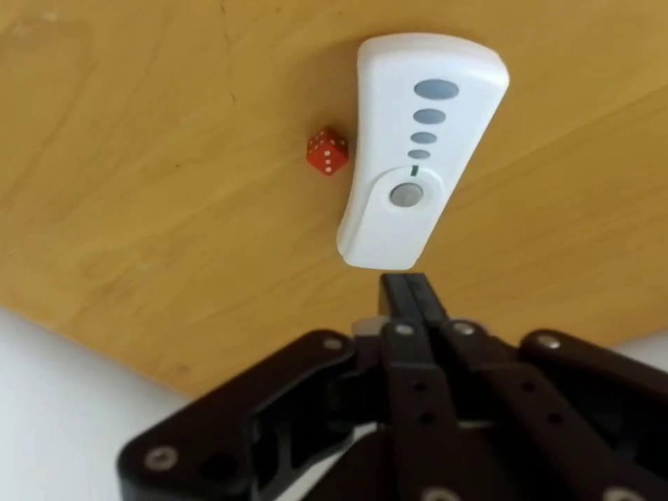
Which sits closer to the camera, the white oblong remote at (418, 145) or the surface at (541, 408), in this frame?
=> the surface at (541, 408)
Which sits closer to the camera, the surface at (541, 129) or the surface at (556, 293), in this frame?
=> the surface at (541, 129)
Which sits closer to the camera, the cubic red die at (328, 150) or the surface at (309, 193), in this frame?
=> the cubic red die at (328, 150)
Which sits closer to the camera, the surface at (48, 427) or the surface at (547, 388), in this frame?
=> the surface at (547, 388)
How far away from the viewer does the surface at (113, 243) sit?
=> 31.0 centimetres
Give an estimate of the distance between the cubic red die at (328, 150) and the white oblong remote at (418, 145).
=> 4.6 centimetres
